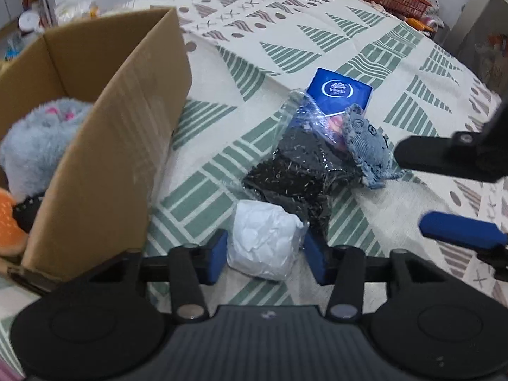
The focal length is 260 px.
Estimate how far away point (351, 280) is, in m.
0.075
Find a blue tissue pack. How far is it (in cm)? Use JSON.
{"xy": [334, 92], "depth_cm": 19.8}
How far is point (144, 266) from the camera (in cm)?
8.6
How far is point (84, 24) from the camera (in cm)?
15.9
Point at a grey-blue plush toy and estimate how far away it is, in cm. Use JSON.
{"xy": [369, 148], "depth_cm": 16.3}
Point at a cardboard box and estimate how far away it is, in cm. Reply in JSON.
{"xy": [126, 63], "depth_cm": 10.9}
